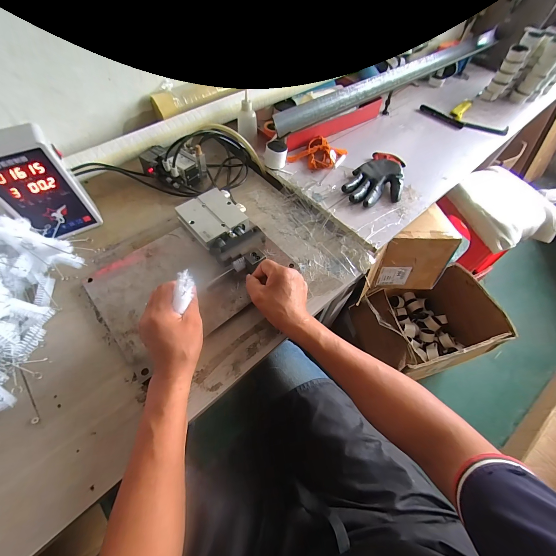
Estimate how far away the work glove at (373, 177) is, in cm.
59.5
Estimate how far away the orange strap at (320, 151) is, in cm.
63.8
